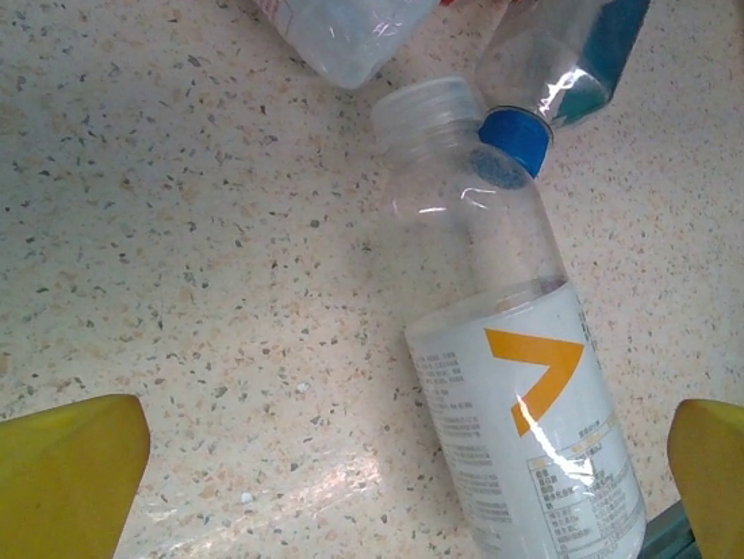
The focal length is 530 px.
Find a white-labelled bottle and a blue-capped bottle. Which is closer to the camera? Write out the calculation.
White-labelled bottle: at (497, 332), depth ≈ 17.1 cm
Blue-capped bottle: at (553, 61), depth ≈ 21.7 cm
Compare the depths: 17.1 < 21.7
Closer: white-labelled bottle
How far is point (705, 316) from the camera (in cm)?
32.9
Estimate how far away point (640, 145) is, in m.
0.317
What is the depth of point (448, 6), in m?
0.255
